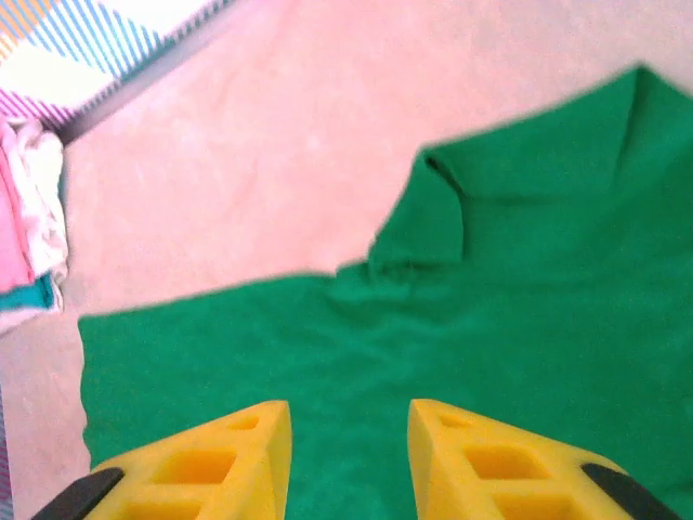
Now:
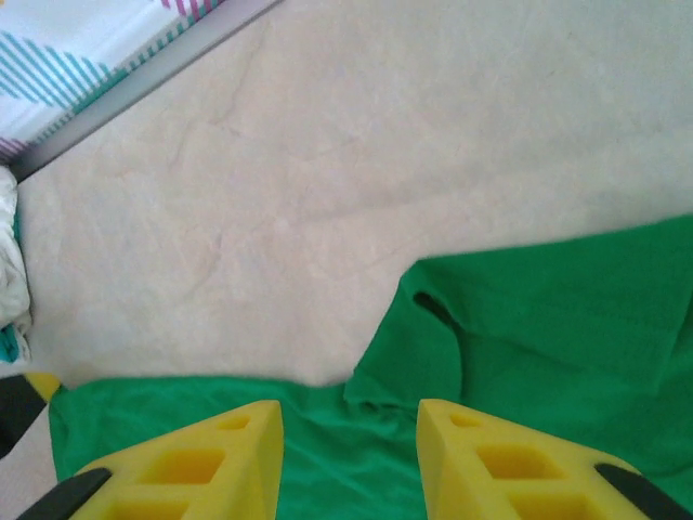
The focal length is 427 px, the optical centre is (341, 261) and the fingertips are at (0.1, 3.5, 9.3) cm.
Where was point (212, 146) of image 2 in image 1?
[253, 87]
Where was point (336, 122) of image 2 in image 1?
[359, 51]
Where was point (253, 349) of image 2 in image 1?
[284, 252]
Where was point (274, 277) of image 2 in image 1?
[304, 187]
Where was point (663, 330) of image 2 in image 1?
[609, 151]
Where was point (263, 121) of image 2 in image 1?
[298, 59]
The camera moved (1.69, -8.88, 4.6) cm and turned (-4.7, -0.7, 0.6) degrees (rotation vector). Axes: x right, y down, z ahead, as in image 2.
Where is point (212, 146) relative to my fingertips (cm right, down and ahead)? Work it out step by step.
Match in image 1: (253, 87)
Lens distortion: small
Without the rotation = (253, 87) rotated by (4.7, 0.7, -0.6) degrees = (253, 46)
Parallax in y = 46 - 146 = -100 px
Pixels from centre = 46 - 261 = -215 px
Depth = (focal length · move down - pixels from centre · move ahead) / parallax = (427 · (-8.88) - (-215) · 4.6) / (-100) = (-3791.76 - (-989)) / (-100) = -2802.76 / (-100) = 28.0 cm
Right of the camera = (x - centre x) · depth / focal length = (212 - 341) · 28.0 / 427 = -8.5 cm
Down from the camera = (y - centre y) · depth / focal length = (146 - 261) · 28.0 / 427 = -7.5 cm
From the fingertips = (right, down, depth) - fingertips = (-8.5, -7.5, 28.0) - (0.1, 3.5, 9.3) = (-8.6, -11.0, 18.7) cm
Would closing now pinch that exact spot? no
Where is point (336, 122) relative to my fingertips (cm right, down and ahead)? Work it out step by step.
Match in image 1: (359, 51)
Lens distortion: small
Without the rotation = (359, 51) rotated by (4.7, 0.7, -0.6) degrees = (363, 5)
Parallax in y = 5 - 122 = -117 px
Pixels from centre = 5 - 261 = -256 px
Depth = (focal length · move down - pixels from centre · move ahead) / parallax = (427 · (-8.88) - (-256) · 4.6) / (-117) = (-3791.76 - (-1177.6)) / (-117) = -2614.16 / (-117) = 22.3 cm
Right of the camera = (x - centre x) · depth / focal length = (336 - 341) · 22.3 / 427 = -0.3 cm
Down from the camera = (y - centre y) · depth / focal length = (122 - 261) · 22.3 / 427 = -7.3 cm
From the fingertips = (right, down, depth) - fingertips = (-0.3, -7.3, 22.3) - (0.1, 3.5, 9.3) = (-0.4, -10.8, 13.0) cm
Would closing now pinch that exact spot? no
